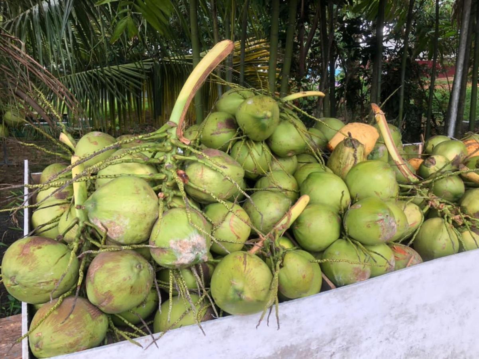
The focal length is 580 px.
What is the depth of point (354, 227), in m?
2.075
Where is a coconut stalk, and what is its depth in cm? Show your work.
Position in the image: (391, 144)
Endpoints: (372, 103), (411, 182)
Apparent size = √((411 - 372)² + (182 - 103)²) = 88 px
True size ≈ 38.0 cm
Distance from the camera = focal length · true size / apparent size = 580 · 38.0 / 88 = 250.5 cm
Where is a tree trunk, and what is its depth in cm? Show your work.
Position in the image: (464, 82)
Endpoints: (457, 137), (471, 14)
Apparent size = √((471 - 457)² + (137 - 14)²) = 124 px
True size ≈ 84.1 cm
Distance from the camera = focal length · true size / apparent size = 580 · 84.1 / 124 = 393.4 cm
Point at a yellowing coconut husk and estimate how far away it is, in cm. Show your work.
Position in the image: (357, 134)
Endpoints: (331, 138), (379, 134)
Apparent size = √((379 - 331)² + (138 - 134)²) = 48 px
True size ≈ 20.7 cm
Distance from the camera = focal length · true size / apparent size = 580 · 20.7 / 48 = 250.1 cm
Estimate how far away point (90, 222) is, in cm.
183.6
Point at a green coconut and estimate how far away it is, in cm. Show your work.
Position in the image: (67, 328)
Endpoints: (28, 340), (106, 316)
Apparent size = √((106 - 28)² + (340 - 316)²) = 82 px
True size ≈ 25.1 cm
Distance from the camera = focal length · true size / apparent size = 580 · 25.1 / 82 = 177.5 cm
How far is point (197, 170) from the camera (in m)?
1.918
